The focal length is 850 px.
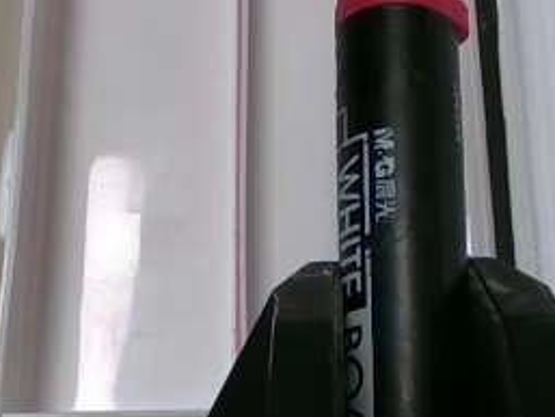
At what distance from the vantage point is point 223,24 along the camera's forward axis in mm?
167

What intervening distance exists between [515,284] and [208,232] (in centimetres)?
6.7

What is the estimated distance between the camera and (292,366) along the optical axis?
9.3 cm

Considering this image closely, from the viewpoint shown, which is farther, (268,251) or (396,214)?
(268,251)

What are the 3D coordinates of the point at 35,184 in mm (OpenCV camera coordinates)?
(-42, -4, 154)

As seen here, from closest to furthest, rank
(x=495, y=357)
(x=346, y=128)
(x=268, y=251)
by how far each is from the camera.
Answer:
(x=495, y=357), (x=346, y=128), (x=268, y=251)

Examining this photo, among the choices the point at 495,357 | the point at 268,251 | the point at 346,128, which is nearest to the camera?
the point at 495,357

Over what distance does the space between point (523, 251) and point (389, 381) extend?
0.057 meters

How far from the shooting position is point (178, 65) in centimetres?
16.3

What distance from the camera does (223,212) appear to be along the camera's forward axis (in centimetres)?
15.5

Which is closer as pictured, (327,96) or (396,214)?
(396,214)

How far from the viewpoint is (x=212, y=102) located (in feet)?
0.531

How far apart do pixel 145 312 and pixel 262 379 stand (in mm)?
59

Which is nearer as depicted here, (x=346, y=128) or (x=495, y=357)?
(x=495, y=357)

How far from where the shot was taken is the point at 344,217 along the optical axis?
11.2cm

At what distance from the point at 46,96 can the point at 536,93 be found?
0.294ft

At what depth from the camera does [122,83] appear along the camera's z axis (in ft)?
0.530

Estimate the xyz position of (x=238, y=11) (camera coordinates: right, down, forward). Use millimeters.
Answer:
(-7, -38, 167)

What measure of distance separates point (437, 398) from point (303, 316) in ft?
0.063

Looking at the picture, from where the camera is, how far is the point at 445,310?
104mm

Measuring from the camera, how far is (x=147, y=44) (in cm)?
16.4

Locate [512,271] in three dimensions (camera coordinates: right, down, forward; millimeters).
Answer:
(30, 8, 105)
